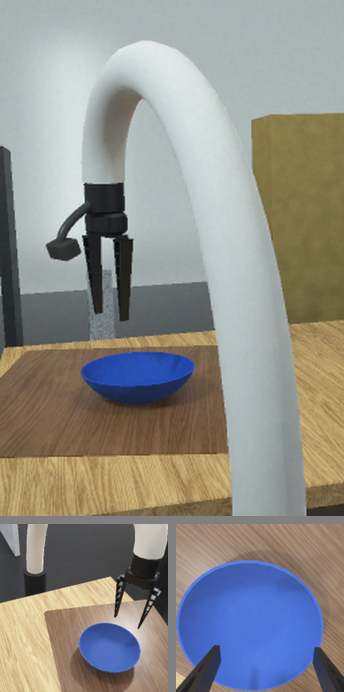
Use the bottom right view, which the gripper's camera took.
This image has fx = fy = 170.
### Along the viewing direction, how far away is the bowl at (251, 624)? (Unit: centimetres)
24.9

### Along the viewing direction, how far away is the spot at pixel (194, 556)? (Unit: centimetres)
22.2

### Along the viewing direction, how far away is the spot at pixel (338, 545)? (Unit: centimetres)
21.1

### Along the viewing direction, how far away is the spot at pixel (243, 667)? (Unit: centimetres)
25.6

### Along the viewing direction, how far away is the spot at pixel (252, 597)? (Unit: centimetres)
23.5

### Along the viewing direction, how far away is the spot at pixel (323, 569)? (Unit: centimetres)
22.2

